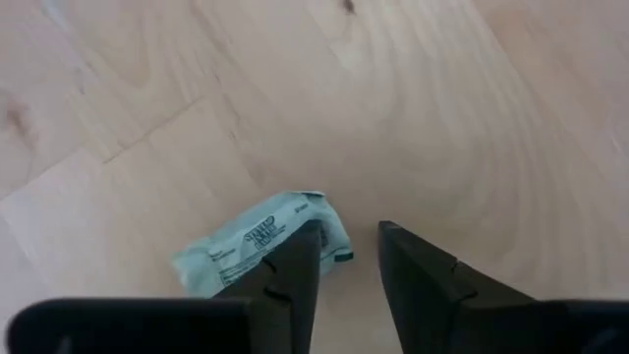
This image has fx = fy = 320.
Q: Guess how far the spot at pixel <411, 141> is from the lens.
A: 9.9 cm, roughly.
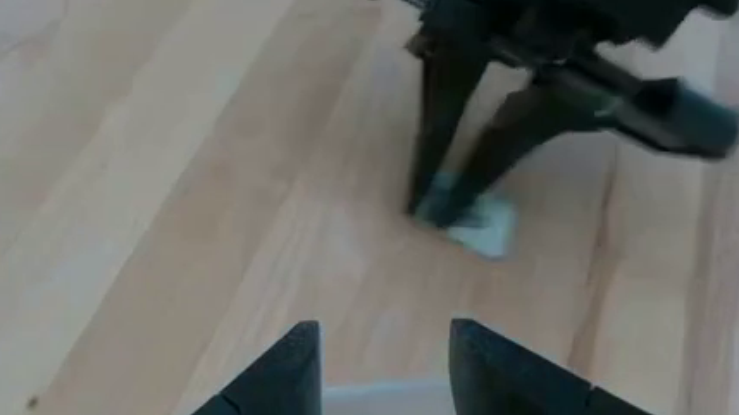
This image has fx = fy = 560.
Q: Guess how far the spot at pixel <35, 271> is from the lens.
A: 21.8 cm, roughly.
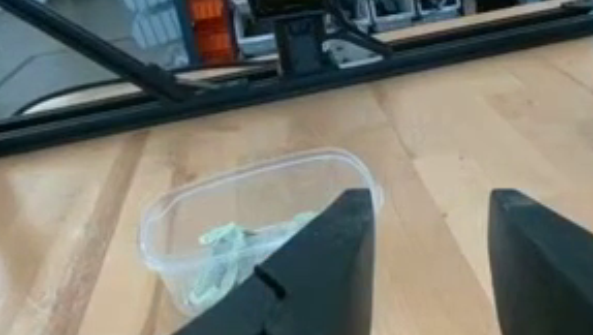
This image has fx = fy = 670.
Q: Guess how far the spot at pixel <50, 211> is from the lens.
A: 57.6 cm, roughly.
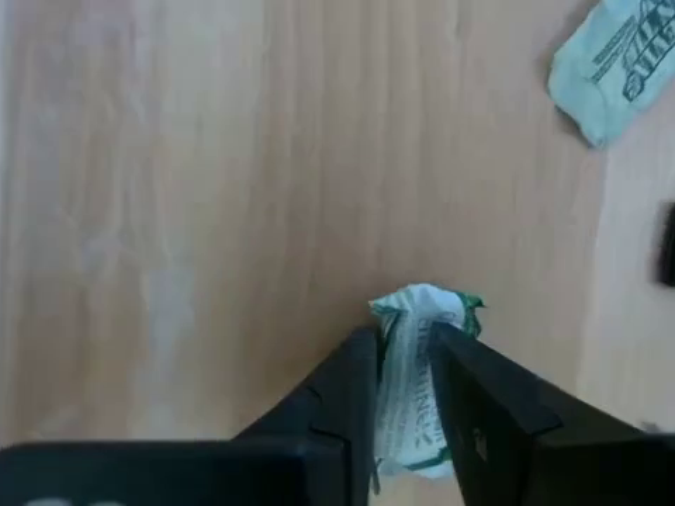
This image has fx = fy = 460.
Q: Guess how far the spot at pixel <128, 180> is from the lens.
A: 9.0 cm, roughly.
